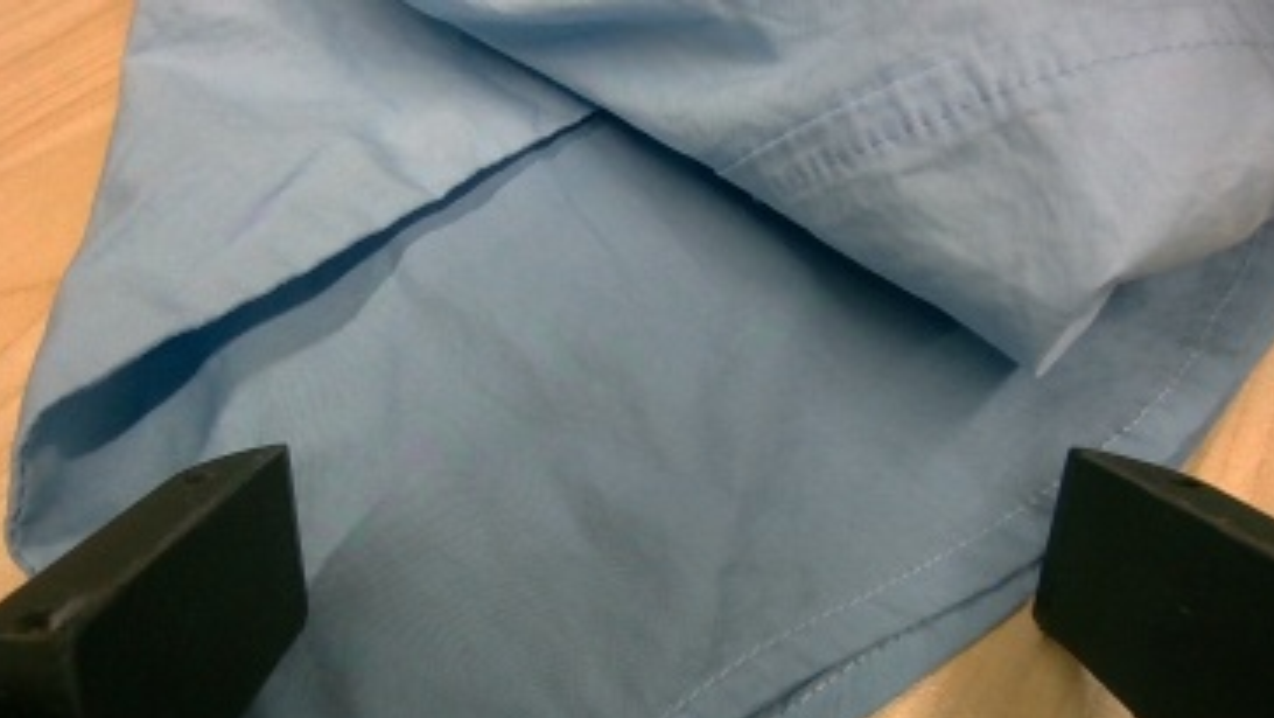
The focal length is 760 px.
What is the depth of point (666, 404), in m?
0.108
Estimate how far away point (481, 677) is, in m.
0.090
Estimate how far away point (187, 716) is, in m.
0.063
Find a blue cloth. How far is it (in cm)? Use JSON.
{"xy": [649, 436], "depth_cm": 10.5}
